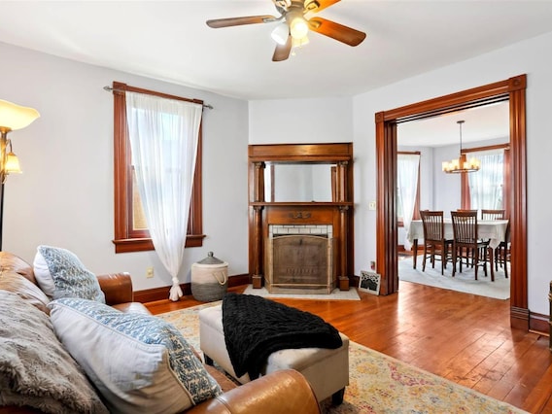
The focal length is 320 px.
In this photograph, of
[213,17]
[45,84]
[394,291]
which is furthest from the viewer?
[394,291]

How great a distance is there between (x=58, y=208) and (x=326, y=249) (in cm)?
296

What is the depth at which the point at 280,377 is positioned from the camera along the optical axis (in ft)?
3.13

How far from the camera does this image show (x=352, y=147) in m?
4.29

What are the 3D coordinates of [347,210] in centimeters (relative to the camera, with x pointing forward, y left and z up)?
(420, -95, -5)

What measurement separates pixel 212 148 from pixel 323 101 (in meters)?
1.63

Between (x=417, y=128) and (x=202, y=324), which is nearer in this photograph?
(x=202, y=324)

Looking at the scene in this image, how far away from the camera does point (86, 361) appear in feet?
2.73

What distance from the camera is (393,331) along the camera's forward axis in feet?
9.07

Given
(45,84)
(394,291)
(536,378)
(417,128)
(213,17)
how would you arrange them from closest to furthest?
(536,378) < (213,17) < (45,84) < (394,291) < (417,128)

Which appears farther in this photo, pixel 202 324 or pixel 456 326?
pixel 456 326

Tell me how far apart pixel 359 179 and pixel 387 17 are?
212 cm

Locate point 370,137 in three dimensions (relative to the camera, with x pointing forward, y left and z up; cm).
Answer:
(410, -123, 90)

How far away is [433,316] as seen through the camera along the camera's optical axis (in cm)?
313

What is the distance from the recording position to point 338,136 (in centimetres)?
429

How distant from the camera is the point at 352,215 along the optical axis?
14.1ft

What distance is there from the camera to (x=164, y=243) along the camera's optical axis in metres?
3.57

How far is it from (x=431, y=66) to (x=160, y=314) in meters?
3.80

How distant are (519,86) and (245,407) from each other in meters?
3.37

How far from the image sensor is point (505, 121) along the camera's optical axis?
5.49 metres

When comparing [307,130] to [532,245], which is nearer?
[532,245]

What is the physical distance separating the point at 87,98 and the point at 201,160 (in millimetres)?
1343

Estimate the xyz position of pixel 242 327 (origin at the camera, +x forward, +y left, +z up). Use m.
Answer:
(1.73, 0.18, -0.66)
